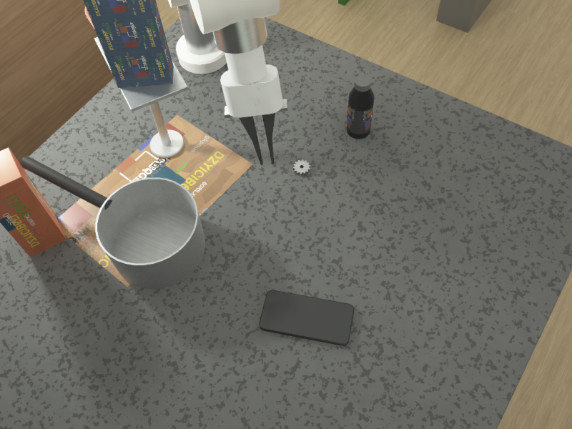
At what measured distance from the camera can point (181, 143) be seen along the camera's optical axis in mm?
1188

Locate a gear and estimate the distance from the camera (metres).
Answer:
(302, 167), 1.154 metres

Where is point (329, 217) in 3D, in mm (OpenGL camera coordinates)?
(79, -5, -1093)

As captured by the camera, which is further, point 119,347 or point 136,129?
point 136,129

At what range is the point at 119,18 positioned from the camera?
0.86 m

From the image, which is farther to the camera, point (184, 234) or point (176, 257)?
point (184, 234)

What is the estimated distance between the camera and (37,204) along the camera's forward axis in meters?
0.98

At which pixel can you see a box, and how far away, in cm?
[26,209], 98.0 cm

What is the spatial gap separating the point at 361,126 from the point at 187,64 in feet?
1.33

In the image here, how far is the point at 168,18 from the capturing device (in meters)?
2.51

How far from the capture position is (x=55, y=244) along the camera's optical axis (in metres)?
1.08

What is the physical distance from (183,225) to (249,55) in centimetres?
42.5

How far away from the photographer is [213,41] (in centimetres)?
126.8

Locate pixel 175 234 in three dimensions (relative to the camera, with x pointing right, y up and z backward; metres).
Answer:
(-0.199, -0.035, -1.083)

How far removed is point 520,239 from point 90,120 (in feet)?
2.85

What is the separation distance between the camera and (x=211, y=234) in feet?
3.56

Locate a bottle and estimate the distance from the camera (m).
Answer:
(360,108), 1.109 m

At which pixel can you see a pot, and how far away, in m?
(141,227), 1.094 m

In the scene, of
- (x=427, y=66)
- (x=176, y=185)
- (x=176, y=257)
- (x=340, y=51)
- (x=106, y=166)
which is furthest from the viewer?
(x=427, y=66)

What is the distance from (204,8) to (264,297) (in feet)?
1.66

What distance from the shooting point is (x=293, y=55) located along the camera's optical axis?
1316mm
